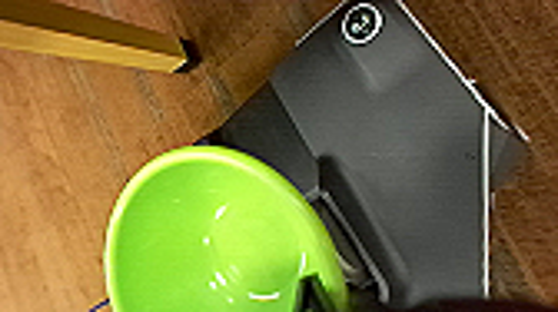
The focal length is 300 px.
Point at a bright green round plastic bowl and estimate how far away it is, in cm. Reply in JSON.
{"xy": [217, 237], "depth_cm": 16.9}
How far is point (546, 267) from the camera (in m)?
0.573
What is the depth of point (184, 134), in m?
1.001
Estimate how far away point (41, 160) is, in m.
1.568
